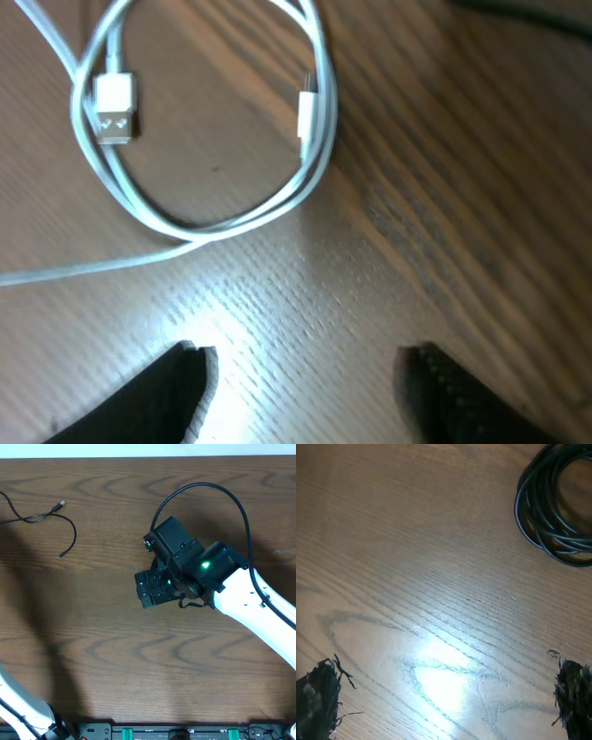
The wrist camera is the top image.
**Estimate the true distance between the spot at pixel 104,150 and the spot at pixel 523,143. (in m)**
~0.169 metres

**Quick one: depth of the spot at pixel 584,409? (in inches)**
~6.5 inches

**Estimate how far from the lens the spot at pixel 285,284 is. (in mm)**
~167 millimetres

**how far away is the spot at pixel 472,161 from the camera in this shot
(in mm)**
~157 millimetres

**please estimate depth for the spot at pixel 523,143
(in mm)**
~155 millimetres

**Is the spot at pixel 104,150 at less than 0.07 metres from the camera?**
no

